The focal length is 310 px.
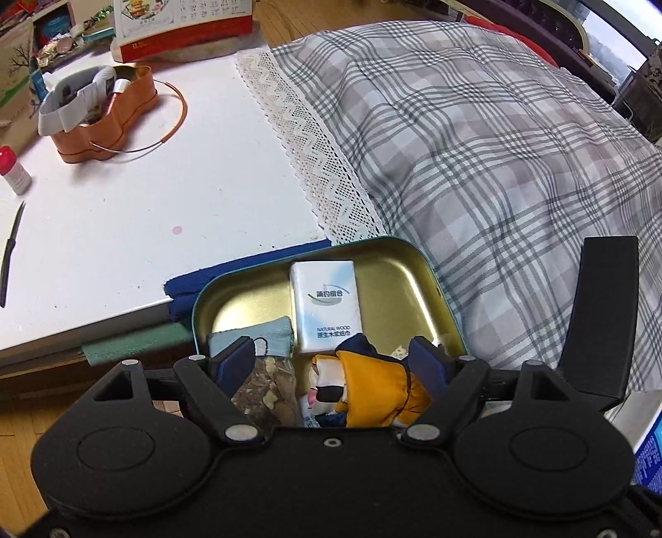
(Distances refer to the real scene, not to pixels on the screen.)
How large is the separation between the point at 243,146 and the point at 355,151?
0.444 ft

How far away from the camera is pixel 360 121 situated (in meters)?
0.316

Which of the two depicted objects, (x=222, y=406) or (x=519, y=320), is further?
(x=519, y=320)

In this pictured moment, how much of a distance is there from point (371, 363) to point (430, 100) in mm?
283

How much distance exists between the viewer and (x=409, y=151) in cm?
27.9

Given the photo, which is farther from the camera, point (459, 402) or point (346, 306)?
point (346, 306)

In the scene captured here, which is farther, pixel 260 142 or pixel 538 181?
pixel 260 142

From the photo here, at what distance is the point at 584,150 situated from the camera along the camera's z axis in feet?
0.950

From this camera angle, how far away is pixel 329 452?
0.183 feet

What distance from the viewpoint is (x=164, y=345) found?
0.285 meters

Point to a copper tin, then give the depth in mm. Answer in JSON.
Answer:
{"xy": [108, 120], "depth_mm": 274}

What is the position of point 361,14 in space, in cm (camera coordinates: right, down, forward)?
(15.1, -145.8, 131.3)

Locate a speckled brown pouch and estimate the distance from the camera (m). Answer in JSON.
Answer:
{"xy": [265, 393], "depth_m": 0.182}

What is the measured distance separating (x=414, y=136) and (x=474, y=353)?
210mm

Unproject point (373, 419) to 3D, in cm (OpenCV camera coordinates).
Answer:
(2.3, 8.7, 16.6)

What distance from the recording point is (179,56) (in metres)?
0.395

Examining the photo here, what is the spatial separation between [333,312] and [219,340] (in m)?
0.087

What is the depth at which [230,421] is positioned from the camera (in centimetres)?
6.4

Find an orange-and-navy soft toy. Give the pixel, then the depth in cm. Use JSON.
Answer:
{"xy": [372, 389], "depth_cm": 16.8}

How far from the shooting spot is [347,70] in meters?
0.330
